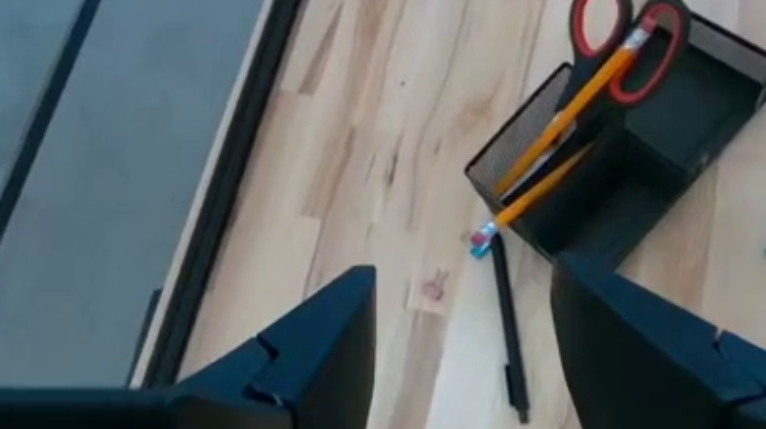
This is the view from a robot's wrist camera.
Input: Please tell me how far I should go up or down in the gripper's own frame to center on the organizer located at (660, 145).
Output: Down by 0.080 metres.
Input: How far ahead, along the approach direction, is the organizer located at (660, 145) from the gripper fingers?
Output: Roughly 0.351 metres.
